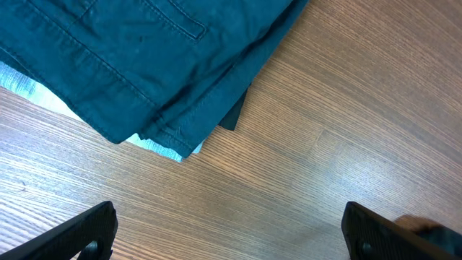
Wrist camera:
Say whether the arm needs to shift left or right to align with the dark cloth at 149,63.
Left
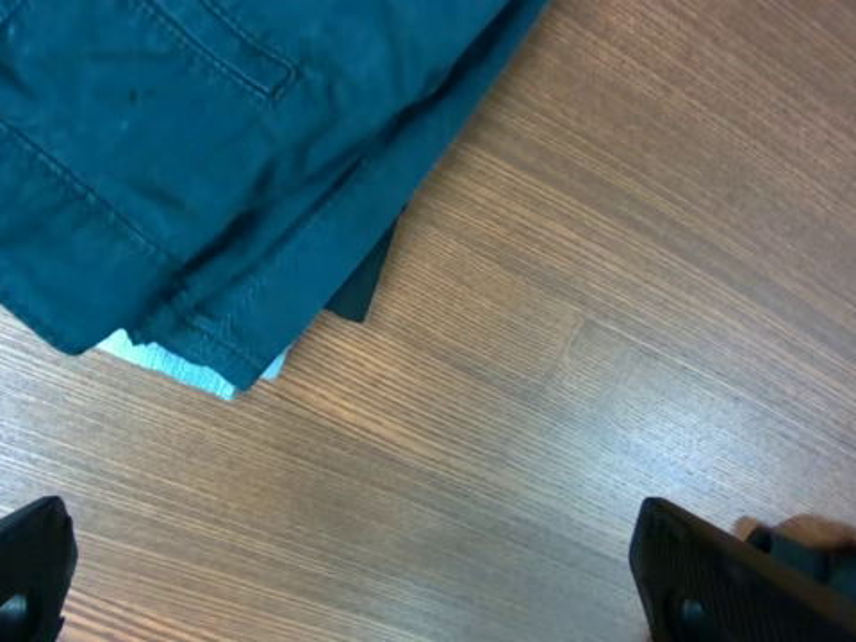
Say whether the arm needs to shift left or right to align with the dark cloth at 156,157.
Left
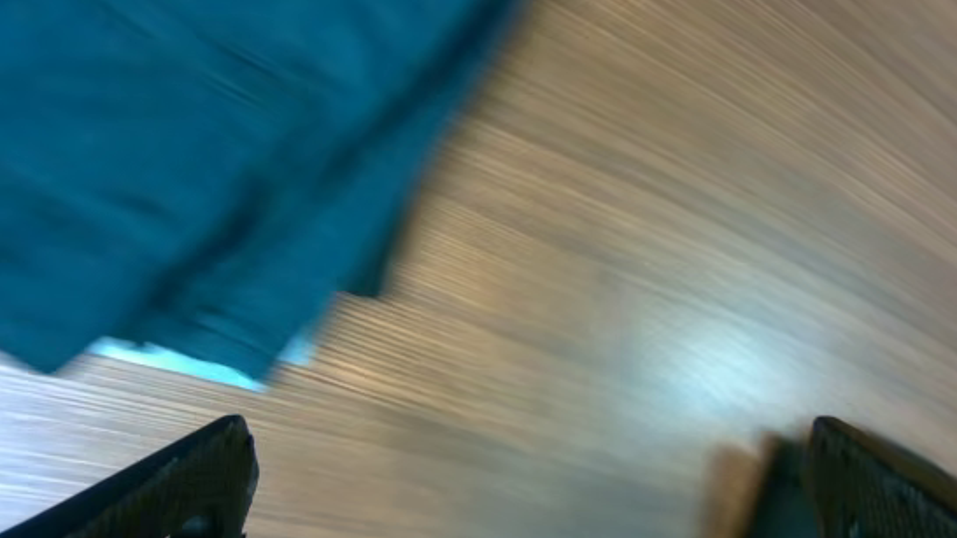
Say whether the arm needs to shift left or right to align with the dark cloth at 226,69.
Left
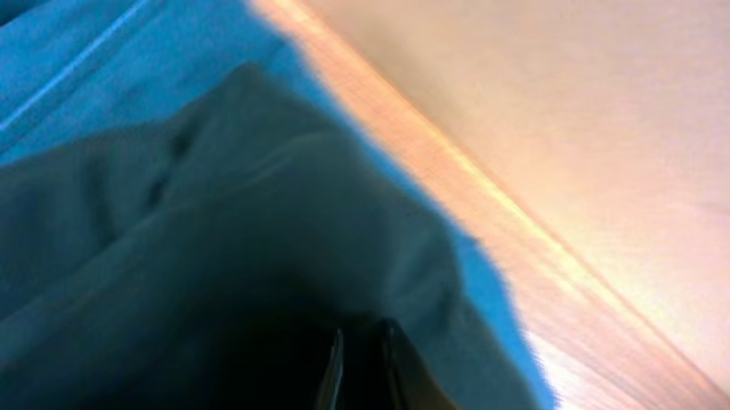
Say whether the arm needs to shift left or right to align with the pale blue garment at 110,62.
Left
